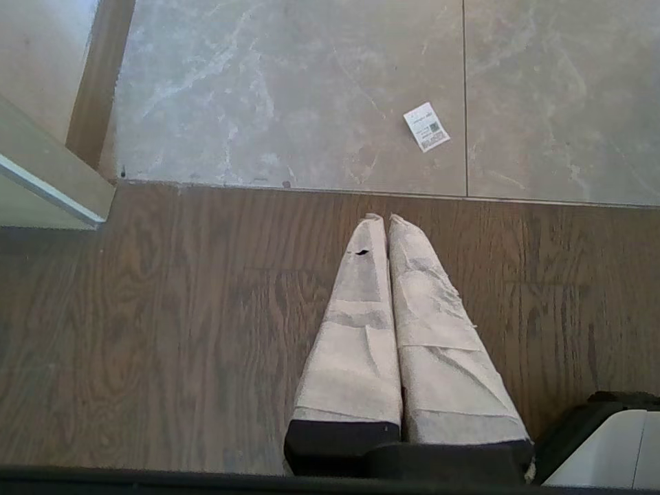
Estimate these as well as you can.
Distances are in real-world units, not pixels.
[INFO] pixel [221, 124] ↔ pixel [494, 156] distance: 46.7 centimeters
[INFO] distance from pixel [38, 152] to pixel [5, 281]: 27.6 centimeters
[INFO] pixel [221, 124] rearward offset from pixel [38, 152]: 22.2 centimeters
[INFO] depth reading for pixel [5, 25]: 56.8 centimeters
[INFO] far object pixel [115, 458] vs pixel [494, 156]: pixel [494, 156]
